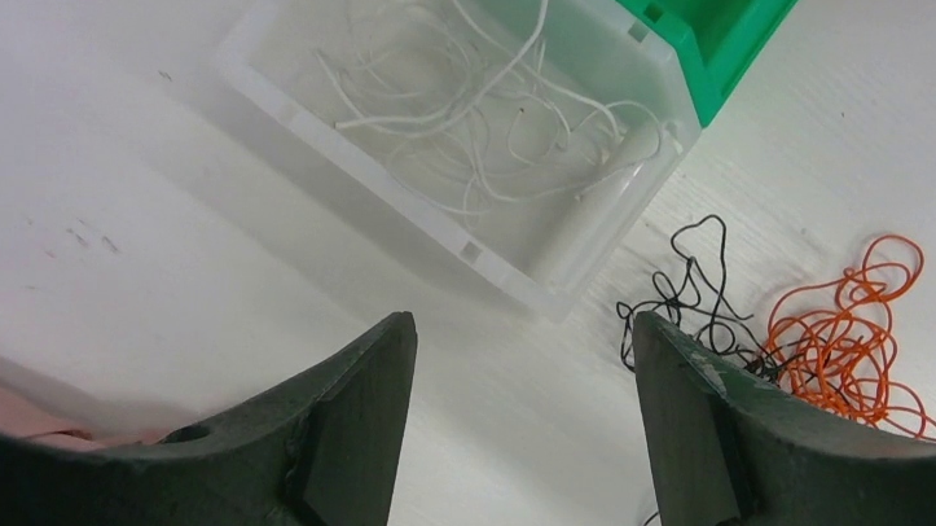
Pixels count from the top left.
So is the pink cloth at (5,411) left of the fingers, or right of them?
left
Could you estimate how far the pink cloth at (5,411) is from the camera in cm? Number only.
25.5
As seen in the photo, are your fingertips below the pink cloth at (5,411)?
no
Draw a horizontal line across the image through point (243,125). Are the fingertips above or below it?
below
